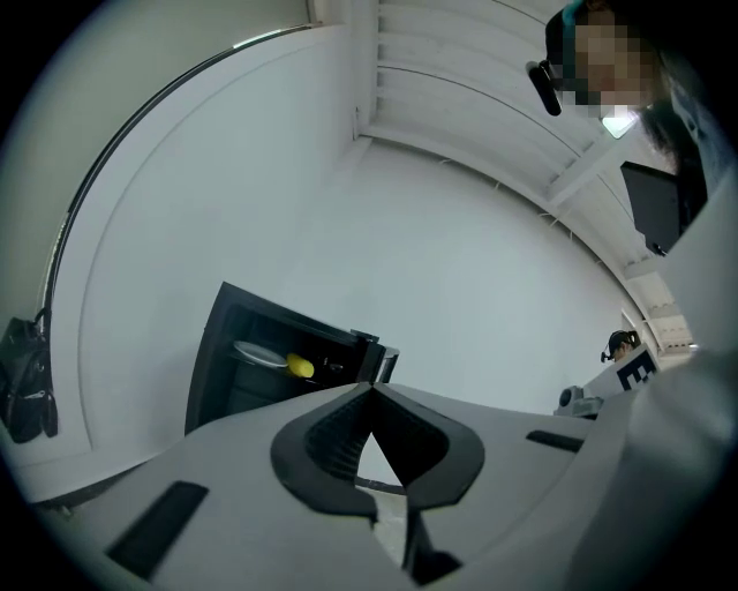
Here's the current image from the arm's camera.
Which is the more distant of the surface at (386, 303) and the corn near (301, 367)?
Answer: The surface at (386, 303).
how far is the surface at (386, 303) from the surface at (432, 208) in real life
Roughly is fine. Don't use digits.
Answer: Eighty-one centimetres.
Find the distance between the surface at (451, 194) and the camera. Roughly is fine. Don't use digits.
Answer: One hundred twenty-three centimetres.
